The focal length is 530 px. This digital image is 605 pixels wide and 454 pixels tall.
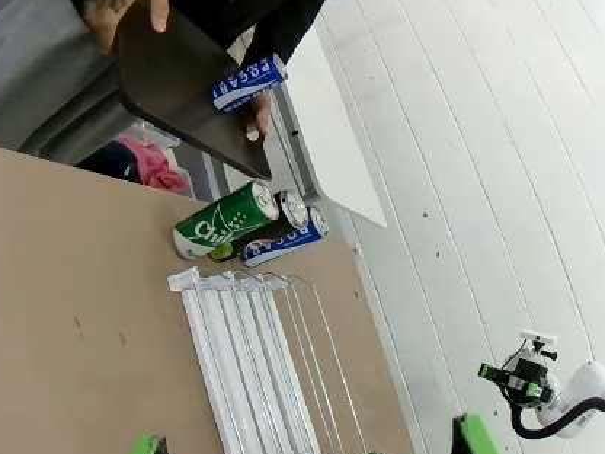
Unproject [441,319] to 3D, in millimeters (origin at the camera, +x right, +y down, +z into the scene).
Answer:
(559, 368, 2055)

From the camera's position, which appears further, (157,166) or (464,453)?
(157,166)

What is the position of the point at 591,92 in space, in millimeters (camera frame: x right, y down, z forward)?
(1195, -588, 1941)

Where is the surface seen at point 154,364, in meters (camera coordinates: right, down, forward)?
(-0.155, 0.140, 0.522)

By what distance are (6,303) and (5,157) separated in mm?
141

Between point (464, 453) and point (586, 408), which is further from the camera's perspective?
point (586, 408)

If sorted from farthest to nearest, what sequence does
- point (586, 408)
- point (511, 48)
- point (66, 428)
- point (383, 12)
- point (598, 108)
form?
point (383, 12), point (511, 48), point (598, 108), point (586, 408), point (66, 428)

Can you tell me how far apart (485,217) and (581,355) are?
675 mm

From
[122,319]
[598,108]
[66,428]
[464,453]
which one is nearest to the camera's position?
[464,453]

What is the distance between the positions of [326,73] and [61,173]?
1.379 m

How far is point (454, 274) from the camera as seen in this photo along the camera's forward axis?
2062 millimetres

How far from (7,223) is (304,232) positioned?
1.344 feet

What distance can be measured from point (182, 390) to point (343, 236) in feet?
5.792

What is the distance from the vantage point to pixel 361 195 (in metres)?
1.586

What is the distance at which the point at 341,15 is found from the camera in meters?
2.473

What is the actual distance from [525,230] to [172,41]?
5.403 ft

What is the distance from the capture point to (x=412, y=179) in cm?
219.3

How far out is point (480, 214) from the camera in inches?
80.94

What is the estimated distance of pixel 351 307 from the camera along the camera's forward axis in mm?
1092

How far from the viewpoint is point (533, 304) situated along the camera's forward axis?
6.284 ft

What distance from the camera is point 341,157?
1537 millimetres

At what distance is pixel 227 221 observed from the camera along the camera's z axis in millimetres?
602
